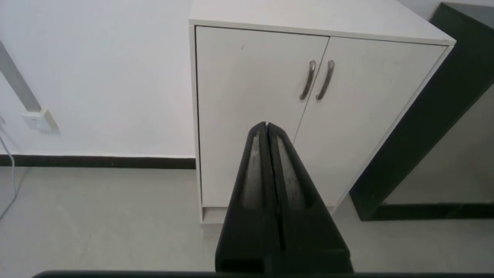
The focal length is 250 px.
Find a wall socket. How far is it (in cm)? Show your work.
Pixel: (40, 120)
Edge pixels: (27, 124), (53, 118)
Size in pixels = √((53 - 27)² + (124 - 118)²) = 27 px
True size ≈ 10.3 cm
Distance = focal length · true size / size in pixels = 250 · 10.3 / 27 = 95.4 cm
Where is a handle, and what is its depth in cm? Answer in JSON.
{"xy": [319, 96], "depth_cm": 62.5}
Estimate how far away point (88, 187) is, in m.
1.159
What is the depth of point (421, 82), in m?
0.631
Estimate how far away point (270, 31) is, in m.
0.499
